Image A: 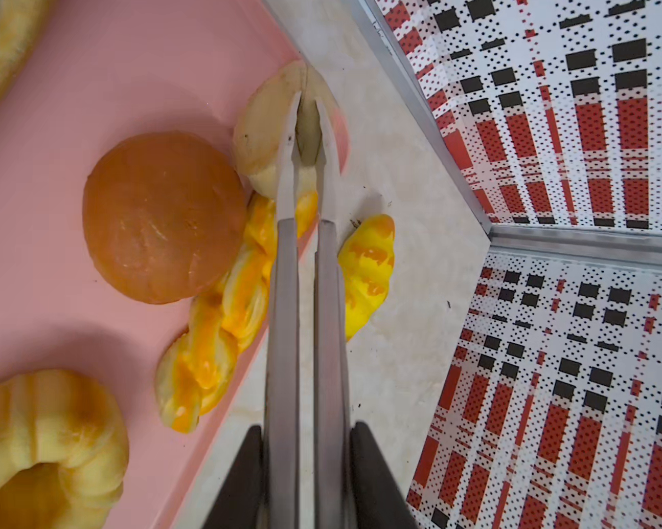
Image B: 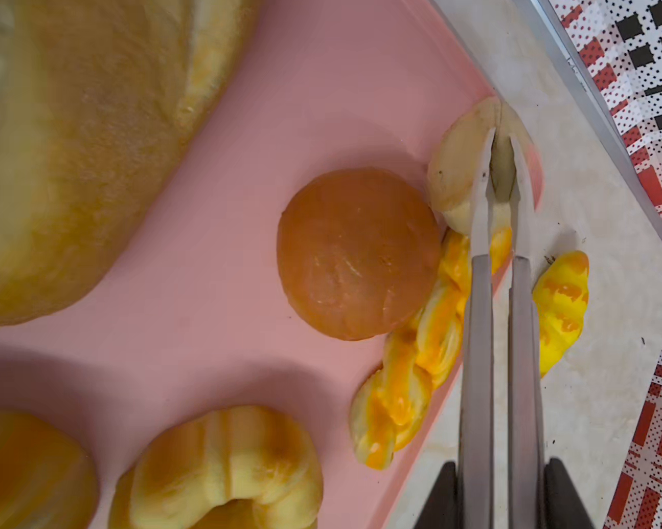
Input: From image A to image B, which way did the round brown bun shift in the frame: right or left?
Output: right
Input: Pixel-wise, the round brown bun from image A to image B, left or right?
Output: right
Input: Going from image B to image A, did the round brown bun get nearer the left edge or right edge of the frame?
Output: left edge
